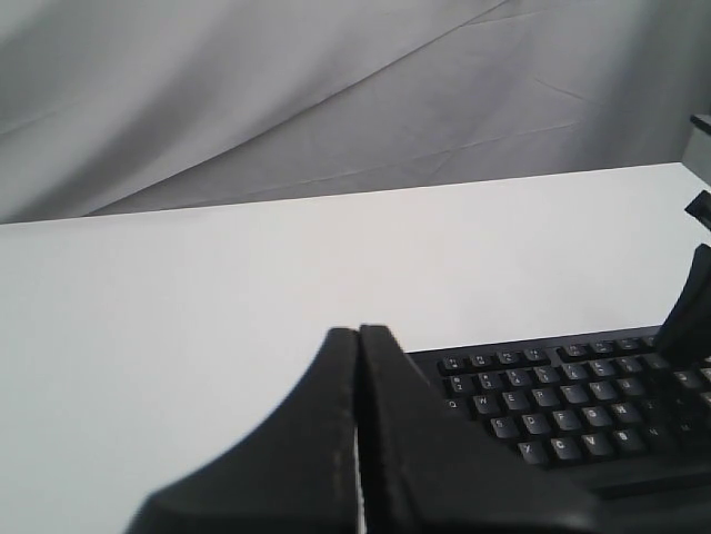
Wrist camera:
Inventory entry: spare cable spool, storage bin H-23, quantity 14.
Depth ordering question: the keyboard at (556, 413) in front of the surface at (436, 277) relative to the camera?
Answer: Yep.
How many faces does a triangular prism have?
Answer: Five faces
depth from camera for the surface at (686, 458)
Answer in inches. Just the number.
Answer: 12.3
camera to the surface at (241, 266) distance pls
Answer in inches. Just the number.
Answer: 20.7
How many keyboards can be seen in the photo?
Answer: One
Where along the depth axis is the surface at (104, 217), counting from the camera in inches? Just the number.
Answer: 24.0
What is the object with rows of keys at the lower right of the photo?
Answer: Keyboard
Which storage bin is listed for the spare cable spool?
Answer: H-23
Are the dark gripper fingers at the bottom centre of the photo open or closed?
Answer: They look closed
